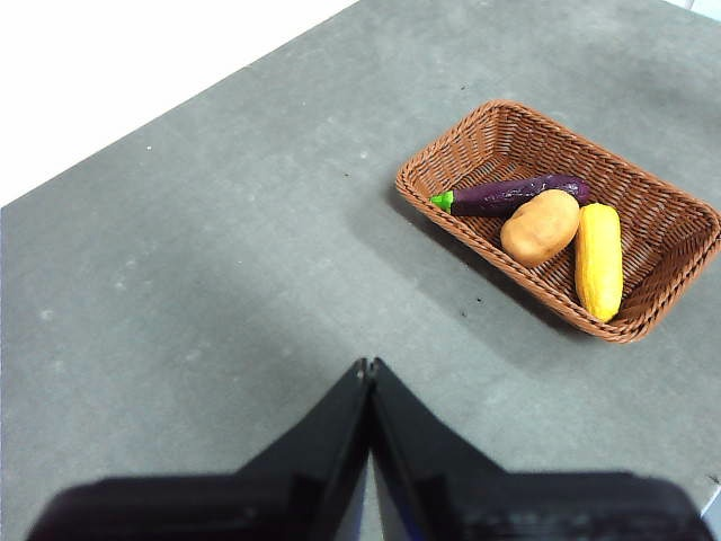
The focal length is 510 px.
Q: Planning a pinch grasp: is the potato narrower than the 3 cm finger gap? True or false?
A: False
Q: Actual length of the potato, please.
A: Maybe 8.6 cm.
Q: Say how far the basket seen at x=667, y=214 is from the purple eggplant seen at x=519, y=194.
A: About 14.7 cm, straight-line.
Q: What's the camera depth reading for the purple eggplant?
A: 55.0 cm.
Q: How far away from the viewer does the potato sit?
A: 50.3 cm, roughly.
